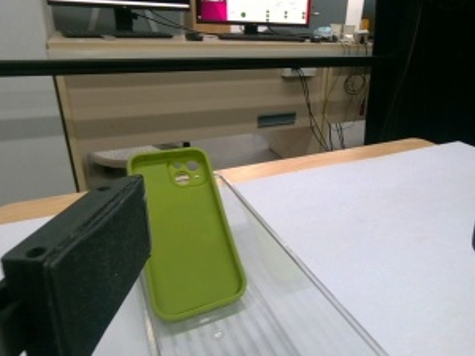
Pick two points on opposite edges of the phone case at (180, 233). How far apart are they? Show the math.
Real size ≈ 15.2 cm
Opposite edges: (155, 152), (205, 311)
Size in the image = sqrt((205 - 155)^2 + (311 - 152)^2) = 167 px
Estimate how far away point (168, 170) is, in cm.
32.9
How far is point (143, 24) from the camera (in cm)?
194.5
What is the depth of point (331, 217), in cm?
41.9
